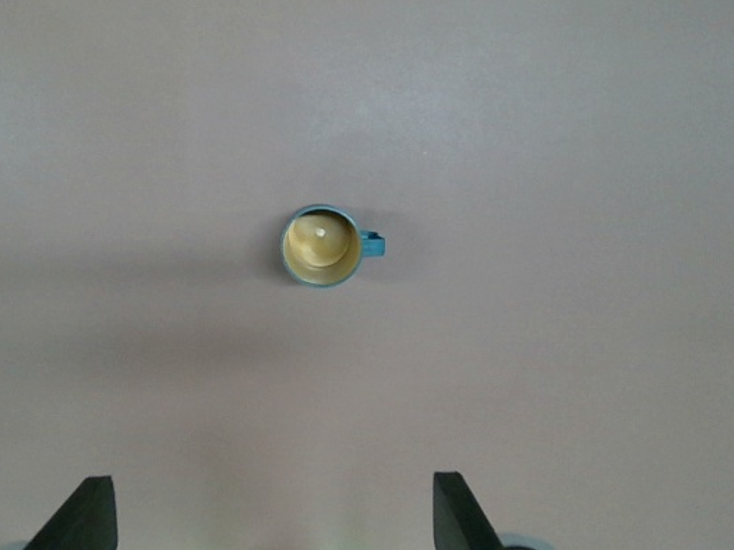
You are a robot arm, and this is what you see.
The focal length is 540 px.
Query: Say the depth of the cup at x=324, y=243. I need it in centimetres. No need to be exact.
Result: 61 centimetres.
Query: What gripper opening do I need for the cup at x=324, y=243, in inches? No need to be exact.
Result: 4 inches.
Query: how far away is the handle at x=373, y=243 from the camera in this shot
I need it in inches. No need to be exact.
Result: 23 inches.
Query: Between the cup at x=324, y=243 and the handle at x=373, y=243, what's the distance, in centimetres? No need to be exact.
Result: 6 centimetres.
